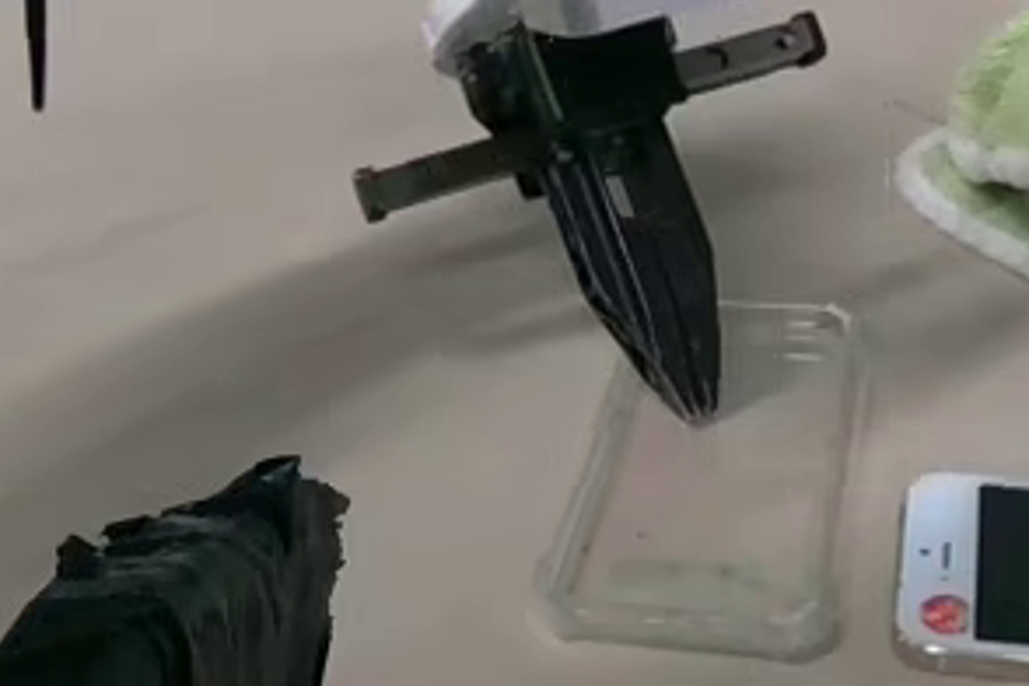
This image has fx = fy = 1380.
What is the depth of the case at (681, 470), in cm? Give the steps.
Actual span ≈ 6.0 cm
Edge pixels: (587, 461), (845, 488)
Span in pixels = sqrt((845 - 587)^2 + (488 - 461)^2) = 259 px
Depth = focal length * actual span / span in pixels = 1380 * 6.0 / 259 = 32.0 cm
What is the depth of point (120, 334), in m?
0.381
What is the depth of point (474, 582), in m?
0.296
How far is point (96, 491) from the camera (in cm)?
32.8
